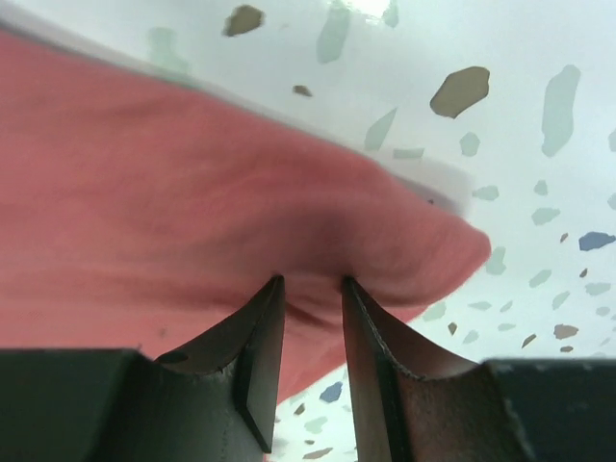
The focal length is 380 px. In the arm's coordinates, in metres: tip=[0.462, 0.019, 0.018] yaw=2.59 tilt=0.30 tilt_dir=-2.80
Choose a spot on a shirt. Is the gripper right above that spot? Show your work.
Shirt: pixel (193, 192)
Spot straight below the gripper: (311, 280)
Error right in the picture ≈ -0.038 m
Error up in the picture ≈ 0.044 m
Picture right, in the arm's axes = (cos(yaw), sin(yaw)) = (cos(2.59), sin(2.59)) = (-0.852, 0.524)
Picture up, in the arm's axes = (-sin(yaw), cos(yaw)) = (-0.524, -0.852)
Move = error right · picture right + error up · picture up = -0.038 · (-0.852, 0.524) + 0.044 · (-0.524, -0.852) = (0.009, -0.057) m
New position = tip + move = (0.462, 0.019) + (0.009, -0.057) = (0.471, -0.038) m
Distance to move = √(0.009² + (-0.057)²) = 0.058 m
Lined up (within 0.02 m)? 0.058 ≥ 0.02, so no
